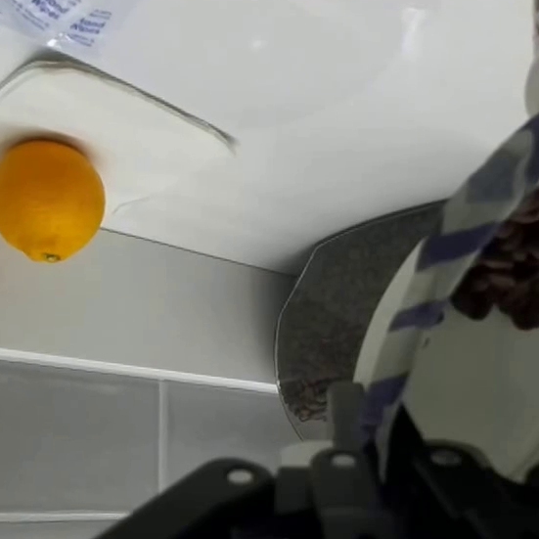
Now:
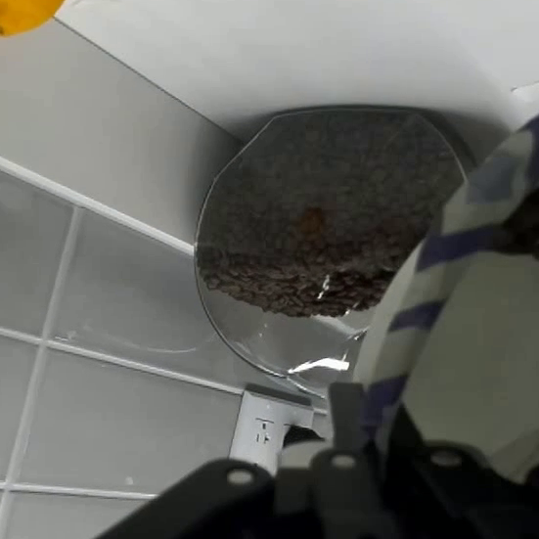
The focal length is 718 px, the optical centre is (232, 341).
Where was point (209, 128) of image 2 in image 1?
[264, 275]
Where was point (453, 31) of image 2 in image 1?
[449, 128]
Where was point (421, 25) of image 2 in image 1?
[418, 133]
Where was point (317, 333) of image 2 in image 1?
hidden
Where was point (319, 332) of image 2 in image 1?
hidden
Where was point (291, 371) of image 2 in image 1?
hidden
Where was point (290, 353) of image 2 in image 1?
hidden
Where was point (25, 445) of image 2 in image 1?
out of view
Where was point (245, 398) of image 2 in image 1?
hidden
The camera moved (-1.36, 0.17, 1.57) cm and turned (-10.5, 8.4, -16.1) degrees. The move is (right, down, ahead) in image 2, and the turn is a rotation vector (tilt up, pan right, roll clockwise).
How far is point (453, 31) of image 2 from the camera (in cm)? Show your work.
In image 1: (449, 128)
Lens distortion: small
With the camera's turn undone = (449, 128) rotated by (10.5, -8.4, 16.1) degrees = (419, 46)
Disparity in x = 419 - 453 = -34 px
Pixels from centre = 419 - 232 = 187 px
Depth = (focal length * move right - pixels from centre * move ahead) / disparity = (718 * (-1.36) - 187 * 1.57) / (-34) = (-976.48 - 293.59) / (-34) = -1270.07 / (-34) = 37.4 cm
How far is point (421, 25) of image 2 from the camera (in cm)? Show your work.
In image 1: (418, 133)
Lens distortion: small
With the camera's turn undone = (418, 133) rotated by (10.5, -8.4, 16.1) degrees = (389, 41)
Disparity in x = 389 - 421 = -32 px
Pixels from centre = 389 - 232 = 157 px
Depth = (focal length * move right - pixels from centre * move ahead) / disparity = (718 * (-1.36) - 157 * 1.57) / (-32) = (-976.48 - 246.49) / (-32) = -1222.97 / (-32) = 38.2 cm
